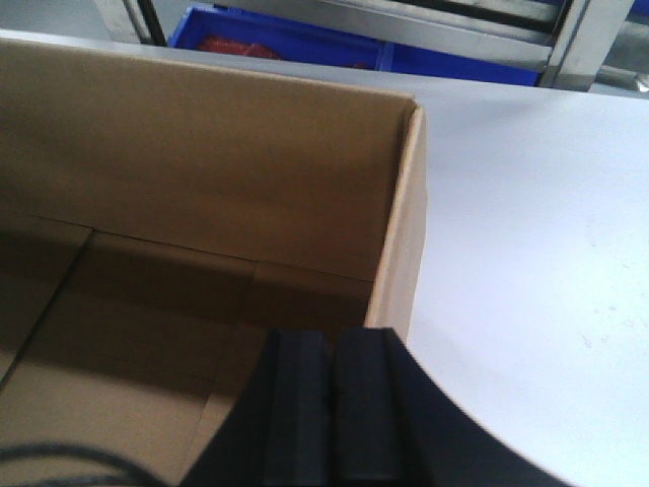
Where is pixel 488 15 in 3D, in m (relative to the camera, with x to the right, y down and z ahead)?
(0.217, -0.279, 0.670)

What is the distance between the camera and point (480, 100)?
2.162 feet

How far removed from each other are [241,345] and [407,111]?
26.6 centimetres

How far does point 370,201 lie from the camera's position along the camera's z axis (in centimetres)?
37.8

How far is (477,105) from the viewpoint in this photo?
0.656 m

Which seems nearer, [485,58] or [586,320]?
[586,320]

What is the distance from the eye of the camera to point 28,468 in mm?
416

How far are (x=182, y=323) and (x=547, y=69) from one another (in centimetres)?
56.2

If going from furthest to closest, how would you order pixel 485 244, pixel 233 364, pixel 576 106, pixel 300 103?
pixel 576 106
pixel 485 244
pixel 233 364
pixel 300 103

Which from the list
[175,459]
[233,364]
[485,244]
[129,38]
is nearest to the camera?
[175,459]

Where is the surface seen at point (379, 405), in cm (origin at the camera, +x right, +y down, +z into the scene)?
(0.9, 3.0, 8.5)

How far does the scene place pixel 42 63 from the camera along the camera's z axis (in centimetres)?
34.7

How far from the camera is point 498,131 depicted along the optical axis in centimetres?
63.0

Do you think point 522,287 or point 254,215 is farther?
point 522,287

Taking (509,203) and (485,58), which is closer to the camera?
(509,203)

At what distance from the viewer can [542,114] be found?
0.643 m

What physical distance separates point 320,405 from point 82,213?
0.485 m

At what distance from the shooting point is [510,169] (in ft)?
1.958

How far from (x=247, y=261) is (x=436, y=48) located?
39.7 cm

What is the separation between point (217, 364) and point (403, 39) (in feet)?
1.561

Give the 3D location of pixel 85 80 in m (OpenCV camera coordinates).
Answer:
(-0.164, -0.101, 0.349)

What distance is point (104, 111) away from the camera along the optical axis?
370 mm

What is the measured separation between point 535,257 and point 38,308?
1.649ft
